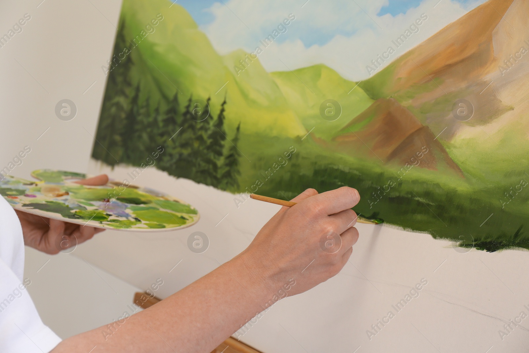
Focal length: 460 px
Checking point (397, 150) against point (253, 22), the one with less depth is point (397, 150).
Between point (280, 130) and the paintbrush at (293, 203), the more distant from the lens is point (280, 130).
As far as I can tell, point (167, 172) is 0.807 metres from the camera.
The estimated distance from the paintbrush at (293, 203) to point (280, 130) is 0.158 metres.
Between point (397, 150) and point (167, 172), the distance is 0.408 metres.
